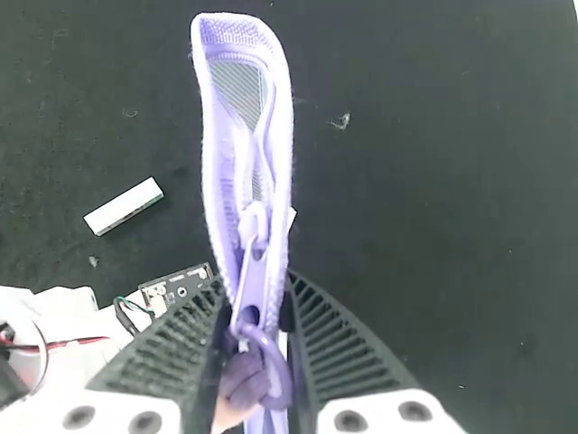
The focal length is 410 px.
- the block @ x=123, y=204 or point x=449, y=143 farther away: point x=449, y=143
- depth to point x=232, y=179: 0.122 m
- depth at point x=514, y=129: 0.401 m
- point x=574, y=359 observed depth: 0.360 m
- front-most of point x=454, y=62, point x=323, y=334: point x=323, y=334
- camera-to-point x=495, y=279 distance: 0.364 m
